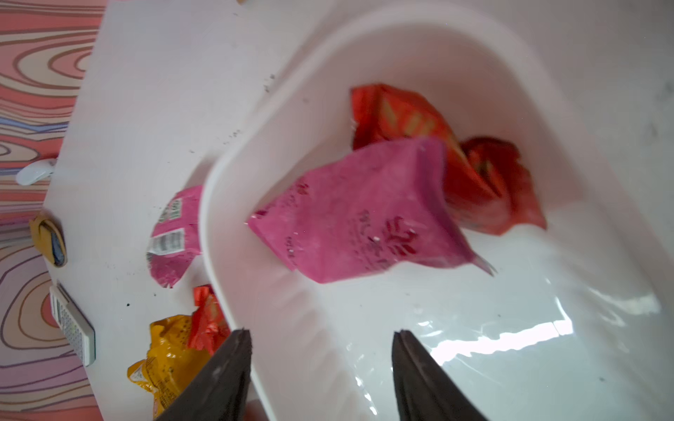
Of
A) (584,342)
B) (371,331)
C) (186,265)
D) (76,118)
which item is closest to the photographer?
(584,342)

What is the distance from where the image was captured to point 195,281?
0.262 meters

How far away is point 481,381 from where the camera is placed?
0.138 m

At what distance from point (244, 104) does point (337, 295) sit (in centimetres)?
16.2

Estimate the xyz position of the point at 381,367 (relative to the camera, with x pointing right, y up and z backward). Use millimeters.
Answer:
(38, -103, -166)

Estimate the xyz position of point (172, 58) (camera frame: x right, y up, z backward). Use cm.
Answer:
(-15.3, 14.1, -23.3)

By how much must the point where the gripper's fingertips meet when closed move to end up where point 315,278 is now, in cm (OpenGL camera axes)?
(-0.7, 1.4, -4.0)

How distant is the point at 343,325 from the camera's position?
174 mm

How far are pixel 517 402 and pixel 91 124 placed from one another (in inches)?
20.95

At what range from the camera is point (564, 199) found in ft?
0.366

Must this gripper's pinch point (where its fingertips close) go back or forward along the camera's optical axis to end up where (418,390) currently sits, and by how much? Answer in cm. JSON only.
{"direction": "back", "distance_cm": 2.2}

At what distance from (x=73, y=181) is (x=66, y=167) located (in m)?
0.034

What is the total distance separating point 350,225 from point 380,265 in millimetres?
22

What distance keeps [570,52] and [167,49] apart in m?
0.310

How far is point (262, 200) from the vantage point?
0.525ft

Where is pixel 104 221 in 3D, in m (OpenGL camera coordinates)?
(-0.335, -0.016, -0.354)

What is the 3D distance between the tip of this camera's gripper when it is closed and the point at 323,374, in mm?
96

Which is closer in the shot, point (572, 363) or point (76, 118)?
point (572, 363)

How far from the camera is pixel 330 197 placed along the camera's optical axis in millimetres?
121

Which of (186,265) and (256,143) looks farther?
(186,265)

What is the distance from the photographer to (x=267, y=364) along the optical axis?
0.487 feet

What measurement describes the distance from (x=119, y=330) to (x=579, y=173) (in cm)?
55.8

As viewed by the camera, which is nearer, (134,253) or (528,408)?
(528,408)

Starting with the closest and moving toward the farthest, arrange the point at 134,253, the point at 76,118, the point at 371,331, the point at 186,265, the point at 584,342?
the point at 584,342, the point at 371,331, the point at 186,265, the point at 134,253, the point at 76,118

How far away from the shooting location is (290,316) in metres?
0.168

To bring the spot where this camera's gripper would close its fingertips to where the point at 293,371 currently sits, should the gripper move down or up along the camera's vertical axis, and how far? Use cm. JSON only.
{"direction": "down", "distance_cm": 5.0}

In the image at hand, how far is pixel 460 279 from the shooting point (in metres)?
0.136
